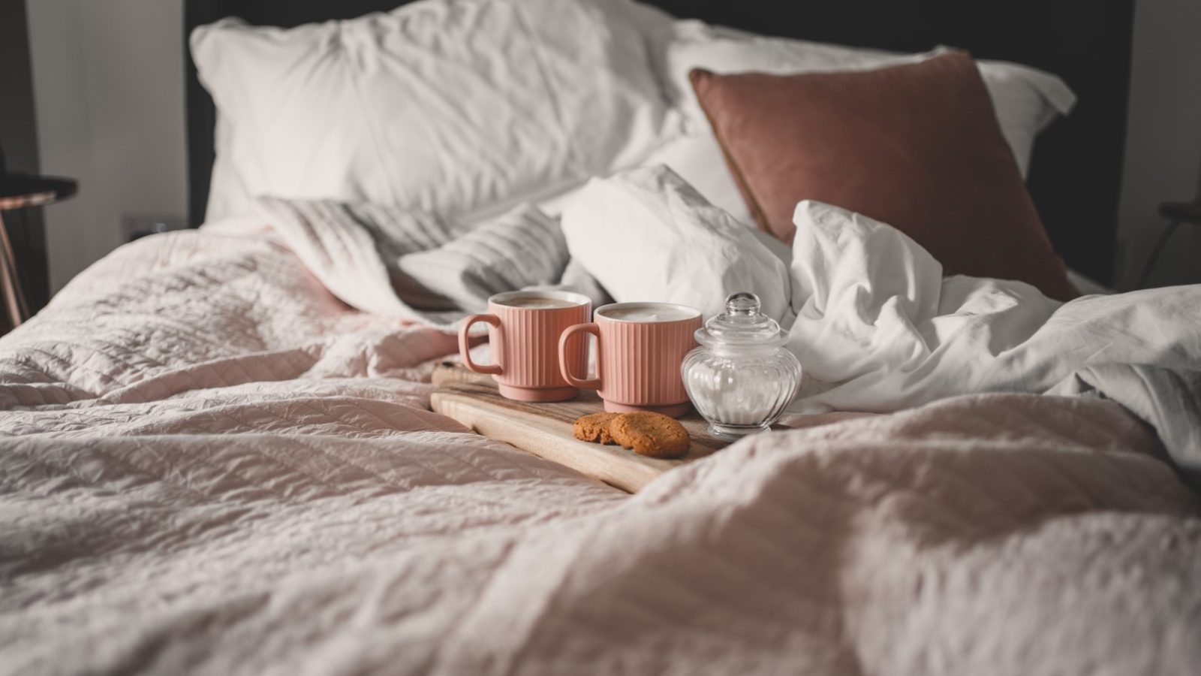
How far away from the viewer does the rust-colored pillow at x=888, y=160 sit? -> ~144.8 cm
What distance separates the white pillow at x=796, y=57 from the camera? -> ~176.7 cm
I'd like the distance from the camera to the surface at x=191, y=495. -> ~90.8 cm
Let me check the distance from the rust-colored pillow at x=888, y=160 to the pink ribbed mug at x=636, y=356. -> ~53.7 cm
